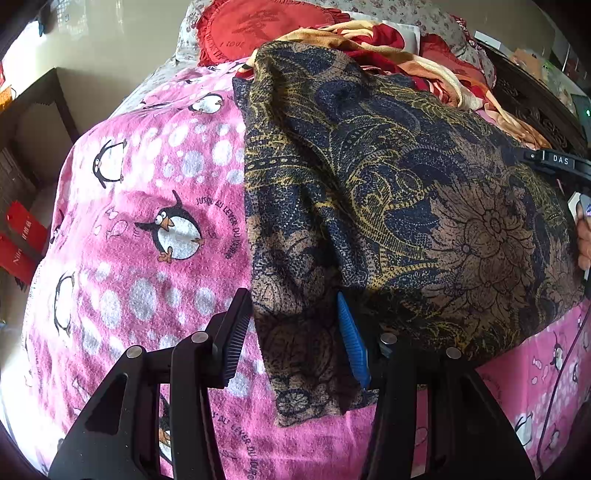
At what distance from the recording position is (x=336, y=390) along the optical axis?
0.305 feet

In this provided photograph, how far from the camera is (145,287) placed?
0.369 feet

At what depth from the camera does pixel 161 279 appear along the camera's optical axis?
0.118m

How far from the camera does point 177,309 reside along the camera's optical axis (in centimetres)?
11.3

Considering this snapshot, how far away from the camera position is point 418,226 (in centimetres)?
12.1

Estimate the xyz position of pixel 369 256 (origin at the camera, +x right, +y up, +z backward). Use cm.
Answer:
(4.2, -0.8, -12.1)

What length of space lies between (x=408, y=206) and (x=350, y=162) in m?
0.044

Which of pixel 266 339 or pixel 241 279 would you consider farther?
pixel 241 279

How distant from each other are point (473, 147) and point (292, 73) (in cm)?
16.4

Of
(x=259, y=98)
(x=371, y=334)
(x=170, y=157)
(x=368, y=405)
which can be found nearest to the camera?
(x=371, y=334)

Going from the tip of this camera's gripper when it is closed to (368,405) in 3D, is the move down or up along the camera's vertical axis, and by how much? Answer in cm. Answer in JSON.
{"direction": "down", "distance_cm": 6.2}

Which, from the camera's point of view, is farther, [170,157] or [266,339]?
[170,157]

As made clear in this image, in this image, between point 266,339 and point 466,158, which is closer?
point 266,339

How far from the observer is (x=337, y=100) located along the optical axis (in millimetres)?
140

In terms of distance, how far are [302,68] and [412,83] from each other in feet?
0.513

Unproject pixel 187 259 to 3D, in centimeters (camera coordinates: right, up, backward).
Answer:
(-6.4, -1.1, -12.7)

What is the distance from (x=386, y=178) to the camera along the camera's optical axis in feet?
0.417

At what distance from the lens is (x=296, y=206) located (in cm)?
11.3

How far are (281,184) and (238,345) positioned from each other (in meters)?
0.081

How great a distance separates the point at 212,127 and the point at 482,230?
0.227 meters

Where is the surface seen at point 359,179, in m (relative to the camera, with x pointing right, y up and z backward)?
(0.040, 0.037, -0.128)

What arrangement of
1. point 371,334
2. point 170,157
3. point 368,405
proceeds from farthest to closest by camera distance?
point 170,157, point 368,405, point 371,334

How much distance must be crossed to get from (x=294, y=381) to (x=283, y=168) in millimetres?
106

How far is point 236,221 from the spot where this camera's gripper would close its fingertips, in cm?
6.3

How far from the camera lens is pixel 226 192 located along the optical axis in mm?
152

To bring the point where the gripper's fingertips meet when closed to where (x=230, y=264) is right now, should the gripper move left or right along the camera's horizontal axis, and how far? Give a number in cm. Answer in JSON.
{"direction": "left", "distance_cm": 3.7}

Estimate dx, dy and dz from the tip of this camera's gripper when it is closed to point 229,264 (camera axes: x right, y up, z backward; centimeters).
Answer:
(-3.8, 2.1, -0.1)
